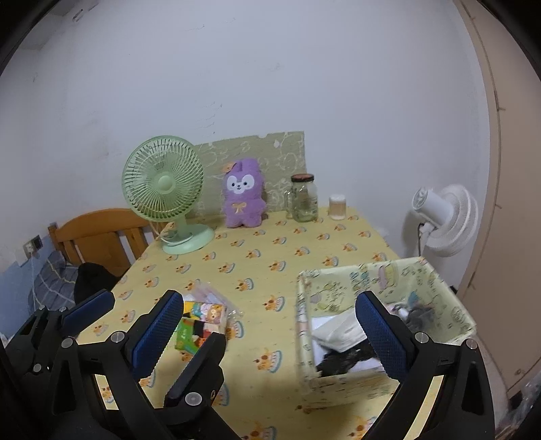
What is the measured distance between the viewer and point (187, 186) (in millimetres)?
481

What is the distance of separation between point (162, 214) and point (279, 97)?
0.520 metres

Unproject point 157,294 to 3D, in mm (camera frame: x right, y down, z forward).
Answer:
(-248, 137, 402)

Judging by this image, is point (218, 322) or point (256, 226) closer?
point (218, 322)

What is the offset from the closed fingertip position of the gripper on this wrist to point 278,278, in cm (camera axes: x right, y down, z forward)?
(1.8, 5.6, 29.2)

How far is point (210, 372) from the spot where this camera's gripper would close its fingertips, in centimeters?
6.4

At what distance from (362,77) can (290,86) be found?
0.276 metres

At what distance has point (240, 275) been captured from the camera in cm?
44.4

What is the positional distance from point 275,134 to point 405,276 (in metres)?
0.586

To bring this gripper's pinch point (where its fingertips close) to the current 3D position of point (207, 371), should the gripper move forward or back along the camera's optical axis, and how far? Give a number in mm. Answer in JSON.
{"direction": "back", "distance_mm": 47}

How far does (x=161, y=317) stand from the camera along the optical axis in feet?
0.268

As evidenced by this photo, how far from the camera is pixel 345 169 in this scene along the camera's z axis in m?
0.693

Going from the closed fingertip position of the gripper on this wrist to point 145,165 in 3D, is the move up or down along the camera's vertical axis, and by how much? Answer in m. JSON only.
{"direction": "up", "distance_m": 0.194}

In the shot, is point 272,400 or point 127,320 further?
point 127,320

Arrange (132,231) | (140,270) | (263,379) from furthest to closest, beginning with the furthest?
(132,231)
(140,270)
(263,379)

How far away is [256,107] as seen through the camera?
608 mm

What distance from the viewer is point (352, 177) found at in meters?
0.706

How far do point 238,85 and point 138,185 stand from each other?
464 mm

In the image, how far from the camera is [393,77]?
1.700 feet

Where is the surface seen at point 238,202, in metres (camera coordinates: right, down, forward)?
(-0.095, -0.095, 0.638)

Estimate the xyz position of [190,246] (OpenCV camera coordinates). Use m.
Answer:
(-0.225, 0.039, 0.571)

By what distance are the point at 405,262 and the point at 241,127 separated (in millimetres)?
625

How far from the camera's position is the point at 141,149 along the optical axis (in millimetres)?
388

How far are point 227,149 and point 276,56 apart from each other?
384 millimetres

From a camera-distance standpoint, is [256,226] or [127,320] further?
[256,226]

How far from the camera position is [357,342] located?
19.7cm

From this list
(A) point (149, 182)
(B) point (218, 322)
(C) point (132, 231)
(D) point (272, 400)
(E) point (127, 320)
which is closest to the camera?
(D) point (272, 400)
